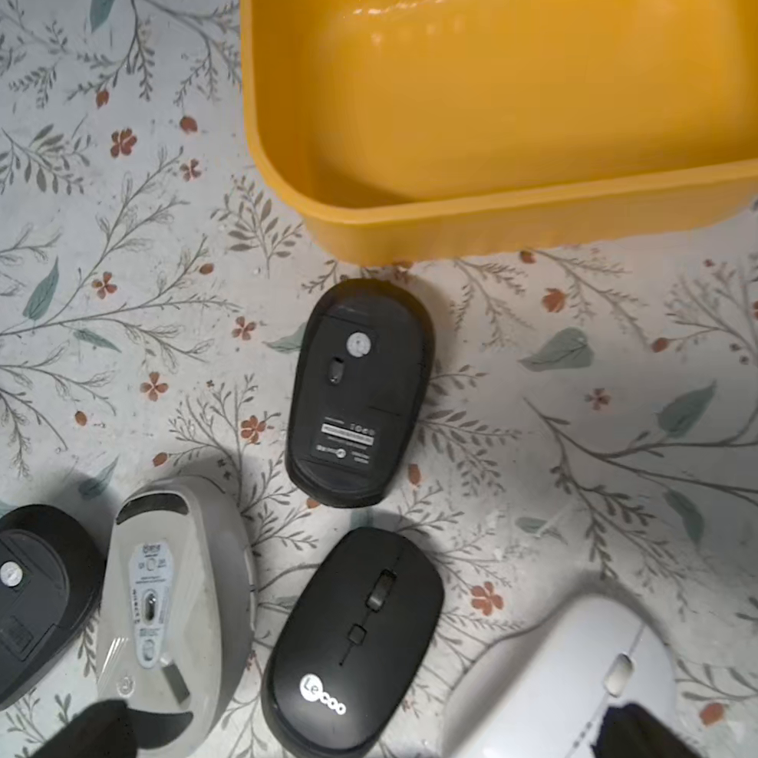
If you covered the half of the photo that does show the white mouse located at column 558, row 735, which half would stay visible, right or left?

Left.

Would rotating the camera to the right push the white mouse located at column 558, row 735 further from the centre of view?

No.

